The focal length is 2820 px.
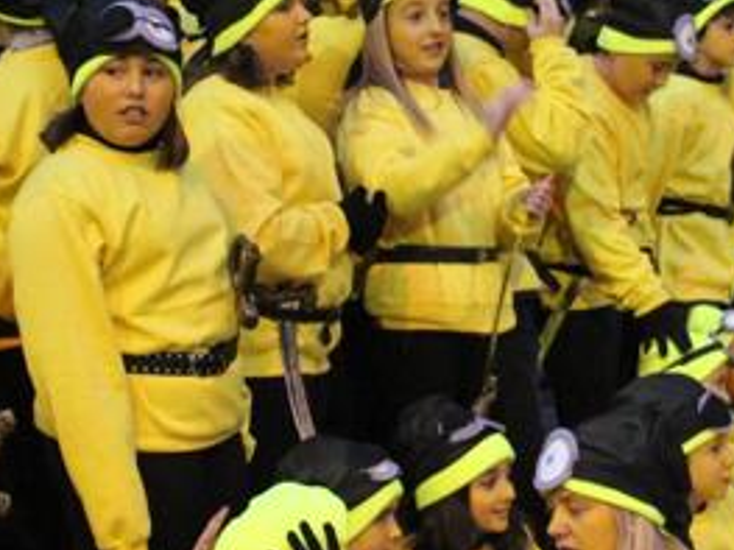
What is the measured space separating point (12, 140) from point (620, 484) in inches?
63.4

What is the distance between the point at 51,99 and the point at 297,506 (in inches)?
60.5

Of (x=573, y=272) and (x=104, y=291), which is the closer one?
(x=104, y=291)

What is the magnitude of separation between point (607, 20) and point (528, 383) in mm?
1248

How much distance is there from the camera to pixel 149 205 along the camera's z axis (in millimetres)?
5478

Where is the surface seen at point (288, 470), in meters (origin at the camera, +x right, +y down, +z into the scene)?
(-0.14, 0.35, 5.13)

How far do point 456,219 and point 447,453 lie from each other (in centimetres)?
116

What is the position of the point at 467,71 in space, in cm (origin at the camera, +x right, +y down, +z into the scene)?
(25, -52, 714)

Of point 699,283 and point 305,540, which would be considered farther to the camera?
point 699,283

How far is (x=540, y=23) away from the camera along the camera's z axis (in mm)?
7722

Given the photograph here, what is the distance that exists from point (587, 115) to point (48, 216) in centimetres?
234

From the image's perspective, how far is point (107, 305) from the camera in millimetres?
5465

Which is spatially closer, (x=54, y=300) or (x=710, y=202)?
(x=54, y=300)

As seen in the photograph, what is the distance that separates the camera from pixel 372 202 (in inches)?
256

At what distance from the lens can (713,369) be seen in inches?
270

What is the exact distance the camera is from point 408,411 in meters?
5.91

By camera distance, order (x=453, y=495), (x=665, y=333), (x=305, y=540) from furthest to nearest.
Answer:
(x=665, y=333) > (x=453, y=495) > (x=305, y=540)

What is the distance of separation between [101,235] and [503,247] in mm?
1724

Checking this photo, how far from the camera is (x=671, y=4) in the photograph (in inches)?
305

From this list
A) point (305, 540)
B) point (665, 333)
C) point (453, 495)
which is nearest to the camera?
point (305, 540)

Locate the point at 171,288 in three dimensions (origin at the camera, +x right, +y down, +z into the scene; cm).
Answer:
(-38, 3, 551)

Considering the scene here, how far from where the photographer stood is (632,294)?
303 inches

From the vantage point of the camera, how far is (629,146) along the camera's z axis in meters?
7.81
